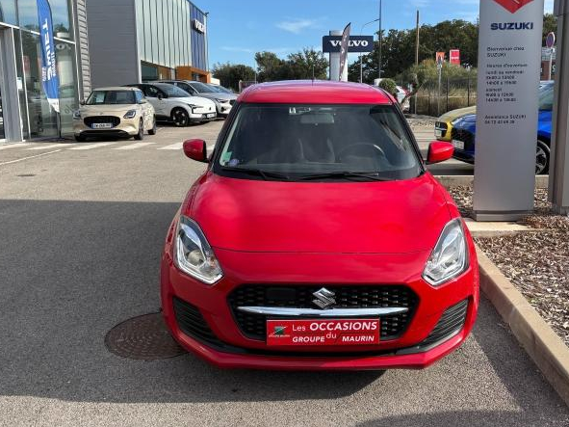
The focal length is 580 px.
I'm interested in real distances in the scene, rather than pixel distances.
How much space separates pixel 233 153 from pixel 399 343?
1.92 m

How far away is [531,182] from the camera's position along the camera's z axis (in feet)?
20.5

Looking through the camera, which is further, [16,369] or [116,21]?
[116,21]

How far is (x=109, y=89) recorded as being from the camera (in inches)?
707

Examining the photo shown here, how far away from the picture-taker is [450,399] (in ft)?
10.2

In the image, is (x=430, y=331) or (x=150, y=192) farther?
(x=150, y=192)

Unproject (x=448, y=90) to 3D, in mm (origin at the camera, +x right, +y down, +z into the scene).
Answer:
(8413, -6331, 29325)

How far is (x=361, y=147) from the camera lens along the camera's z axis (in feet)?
13.7

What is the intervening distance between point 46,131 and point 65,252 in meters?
15.1

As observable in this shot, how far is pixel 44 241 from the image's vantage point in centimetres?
609

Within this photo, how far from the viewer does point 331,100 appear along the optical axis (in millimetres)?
4418

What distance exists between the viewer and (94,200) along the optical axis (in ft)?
26.8

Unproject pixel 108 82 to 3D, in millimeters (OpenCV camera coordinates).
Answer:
(-10633, -7928, 35386)

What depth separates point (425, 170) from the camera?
4.15m

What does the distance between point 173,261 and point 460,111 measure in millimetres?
9300

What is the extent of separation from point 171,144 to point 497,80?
452 inches

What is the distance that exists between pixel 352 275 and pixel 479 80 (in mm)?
4084

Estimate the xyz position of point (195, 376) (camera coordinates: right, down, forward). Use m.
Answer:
(-0.50, 0.91, 3.35)

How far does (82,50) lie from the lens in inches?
861

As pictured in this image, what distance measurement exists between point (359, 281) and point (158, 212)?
4.91 meters

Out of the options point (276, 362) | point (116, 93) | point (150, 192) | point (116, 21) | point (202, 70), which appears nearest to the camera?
point (276, 362)

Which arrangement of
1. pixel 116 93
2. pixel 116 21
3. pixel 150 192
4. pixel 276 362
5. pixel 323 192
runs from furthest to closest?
pixel 116 21
pixel 116 93
pixel 150 192
pixel 323 192
pixel 276 362

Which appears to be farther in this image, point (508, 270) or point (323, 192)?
point (508, 270)
